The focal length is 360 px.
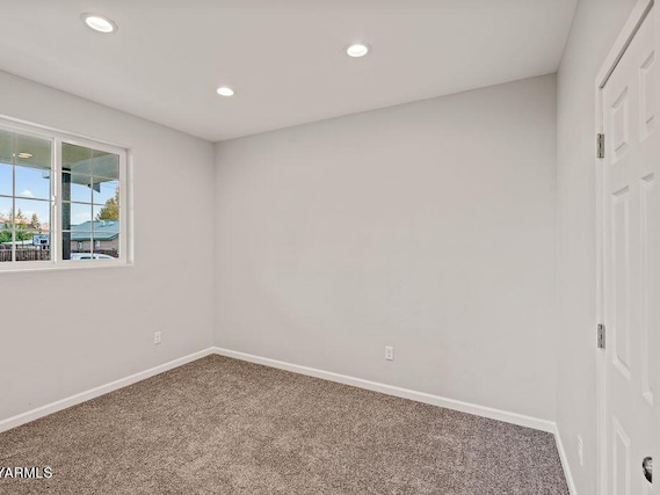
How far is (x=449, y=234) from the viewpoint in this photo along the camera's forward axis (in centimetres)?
298

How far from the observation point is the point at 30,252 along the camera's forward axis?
276 cm

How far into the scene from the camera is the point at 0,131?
2593mm

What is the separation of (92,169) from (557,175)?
12.5ft

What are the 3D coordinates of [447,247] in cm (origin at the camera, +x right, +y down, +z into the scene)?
(96, 0, 300)

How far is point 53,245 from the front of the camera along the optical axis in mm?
2902

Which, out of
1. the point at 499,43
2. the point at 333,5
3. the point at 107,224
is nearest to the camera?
the point at 333,5

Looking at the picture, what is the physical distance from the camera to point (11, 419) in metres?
2.52

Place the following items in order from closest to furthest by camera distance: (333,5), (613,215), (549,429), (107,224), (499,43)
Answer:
1. (613,215)
2. (333,5)
3. (499,43)
4. (549,429)
5. (107,224)

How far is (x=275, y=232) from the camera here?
12.8 ft

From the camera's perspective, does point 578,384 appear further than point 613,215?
Yes

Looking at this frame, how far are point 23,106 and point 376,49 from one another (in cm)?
262

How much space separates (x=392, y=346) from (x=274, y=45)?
8.32 feet

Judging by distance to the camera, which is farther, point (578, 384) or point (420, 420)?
point (420, 420)

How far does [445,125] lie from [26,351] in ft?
12.2

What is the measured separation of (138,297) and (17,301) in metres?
0.99

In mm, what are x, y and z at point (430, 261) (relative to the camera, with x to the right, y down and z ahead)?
(848, 118, 3066)

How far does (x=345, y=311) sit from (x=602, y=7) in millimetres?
2717

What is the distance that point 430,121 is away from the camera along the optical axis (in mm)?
3052

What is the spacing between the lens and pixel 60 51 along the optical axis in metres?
2.27

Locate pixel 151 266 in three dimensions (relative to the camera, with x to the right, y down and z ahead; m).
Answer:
(-1.83, 0.19, 3.59)

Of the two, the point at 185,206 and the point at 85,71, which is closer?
the point at 85,71

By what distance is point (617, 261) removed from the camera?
1322 mm
